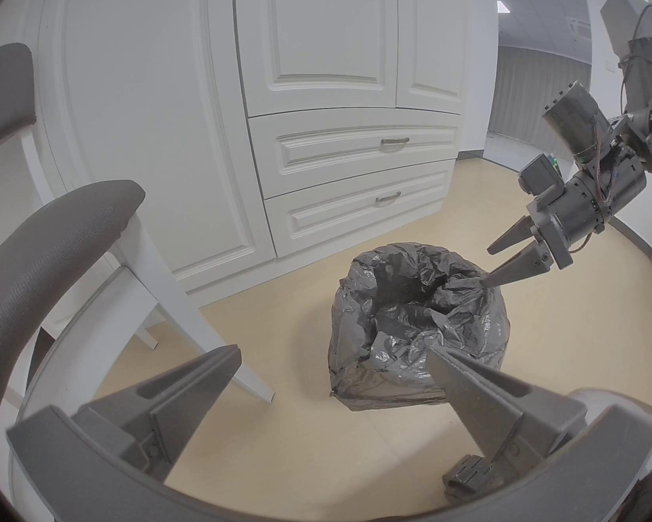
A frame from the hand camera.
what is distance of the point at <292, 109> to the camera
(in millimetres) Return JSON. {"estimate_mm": 360}
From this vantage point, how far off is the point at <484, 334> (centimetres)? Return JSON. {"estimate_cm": 19.6}
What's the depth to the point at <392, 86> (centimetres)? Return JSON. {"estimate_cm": 41.1}
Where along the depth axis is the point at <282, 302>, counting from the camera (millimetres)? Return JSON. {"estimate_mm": 565}
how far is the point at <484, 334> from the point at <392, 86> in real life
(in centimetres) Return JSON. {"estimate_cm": 58.8}
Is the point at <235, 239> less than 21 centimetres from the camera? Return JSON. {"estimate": false}
